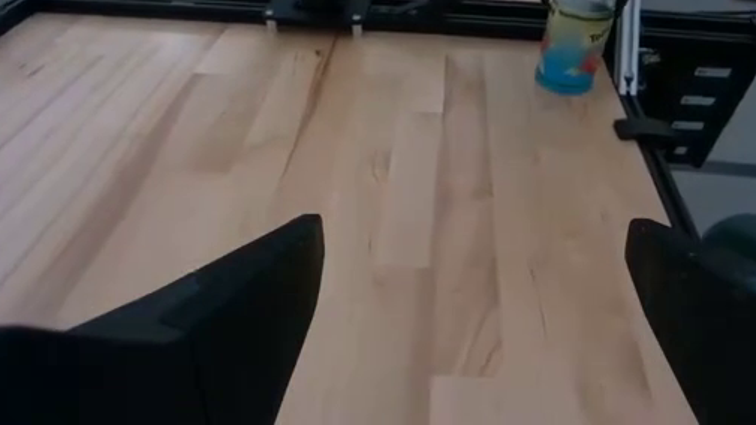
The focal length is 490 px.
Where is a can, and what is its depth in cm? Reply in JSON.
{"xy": [583, 5], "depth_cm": 48.8}
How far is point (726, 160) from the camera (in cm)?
179.9
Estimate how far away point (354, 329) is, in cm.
32.8
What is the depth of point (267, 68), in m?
0.547
